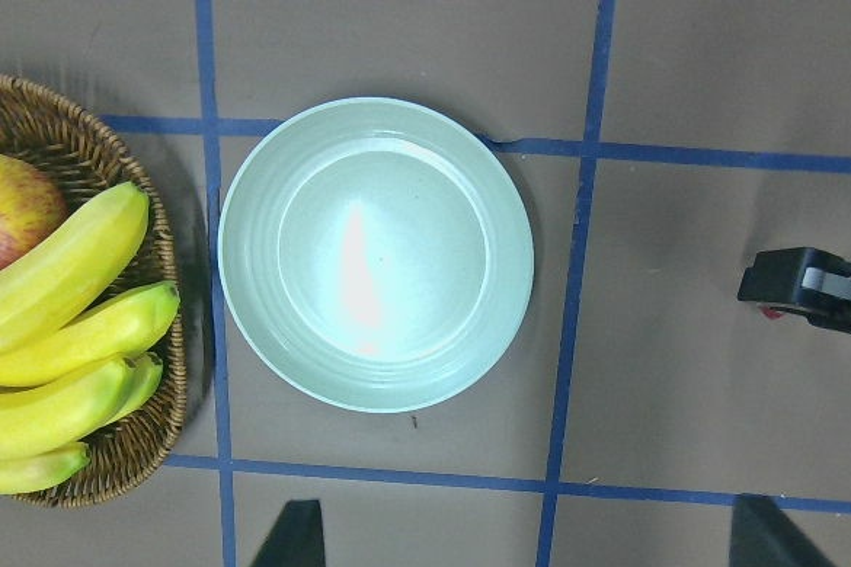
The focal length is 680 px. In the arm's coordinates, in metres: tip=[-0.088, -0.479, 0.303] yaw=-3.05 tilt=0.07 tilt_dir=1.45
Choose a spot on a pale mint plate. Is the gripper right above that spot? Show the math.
Pale mint plate: pixel (376, 243)
Spot straight below the gripper: (511, 285)
Error right in the picture ≈ -0.087 m
Error up in the picture ≈ 0.026 m
Picture right, in the arm's axes = (cos(yaw), sin(yaw)) = (cos(-3.05), sin(-3.05)) = (-0.996, -0.091)
Picture up, in the arm's axes = (-sin(yaw), cos(yaw)) = (0.091, -0.996)
Move = error right · picture right + error up · picture up = -0.087 · (-0.996, -0.091) + 0.026 · (0.091, -0.996) = (0.089, -0.018) m
New position = tip + move = (-0.088, -0.479) + (0.089, -0.018) = (0.001, -0.497) m
Distance to move = √(0.089² + (-0.018)²) = 0.091 m
Lined up (within 0.02 m)? 0.091 ≥ 0.02, so no
